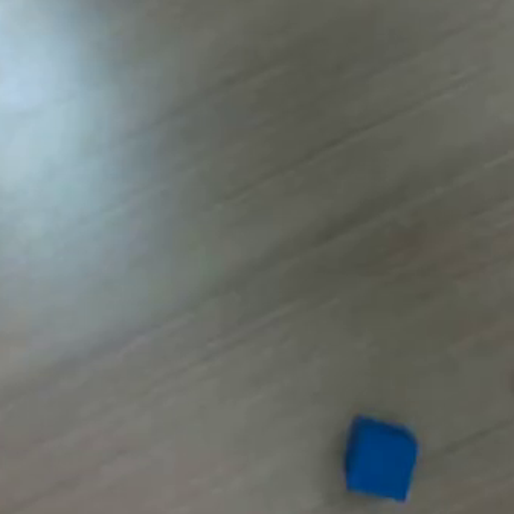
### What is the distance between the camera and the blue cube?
395 millimeters

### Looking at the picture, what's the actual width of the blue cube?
29 millimeters

